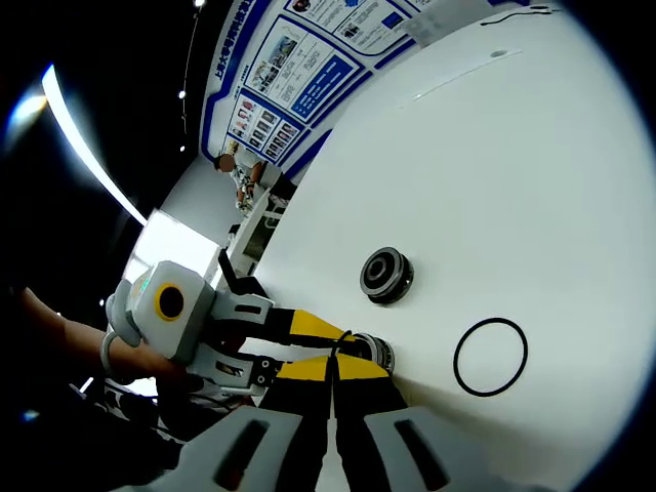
**The spot at pixel (187, 146) or the spot at pixel (410, 345), which one's closer? Reply in plain English.**
The closer one is the spot at pixel (410, 345).

**How far does the spot at pixel (299, 124) lie from the point of view of this shot in m? Reply in plain English.**
2.457 m, roughly.

**i need the depth for the spot at pixel (200, 330)
[m] Reply in plain English.**
Depth: 0.147 m.

**I'm checking: the spot at pixel (262, 224) further than 4 m from the camera? Reply YES or NO.**
NO.

**Q: distance between the spot at pixel (372, 180) and the spot at pixel (410, 345) in m? Reply in plain English.**
About 0.233 m apart.

**Could you estimate how far the spot at pixel (416, 148) is from the camera in m? Reply in plain English.**
It's about 0.239 m away.

**How far into the scene is the spot at pixel (372, 180), counting from the camera in m? Reply in plain English.**
0.293 m.

